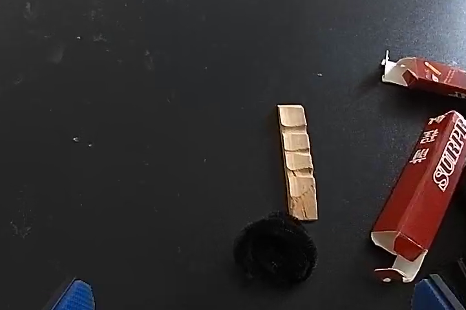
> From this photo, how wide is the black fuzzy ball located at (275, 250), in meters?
Around 0.03 m, I'd say.
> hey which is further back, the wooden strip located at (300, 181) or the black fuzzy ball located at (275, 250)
Probably the wooden strip.
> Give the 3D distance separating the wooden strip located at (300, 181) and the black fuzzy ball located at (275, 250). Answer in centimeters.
They're about 4 cm apart.
